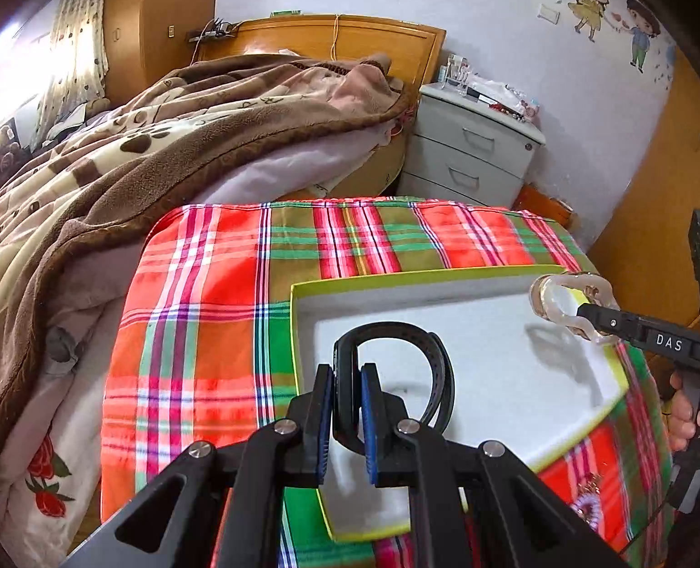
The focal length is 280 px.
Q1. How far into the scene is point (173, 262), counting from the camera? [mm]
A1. Maybe 211 mm.

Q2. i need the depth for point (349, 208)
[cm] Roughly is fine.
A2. 29 cm or so.

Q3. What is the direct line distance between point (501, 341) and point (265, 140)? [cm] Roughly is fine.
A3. They're about 43 cm apart.

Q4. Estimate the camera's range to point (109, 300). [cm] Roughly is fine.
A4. 27 cm, roughly.

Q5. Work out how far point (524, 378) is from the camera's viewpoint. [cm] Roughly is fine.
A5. The depth is 18 cm.

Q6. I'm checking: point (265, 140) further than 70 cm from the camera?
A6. no

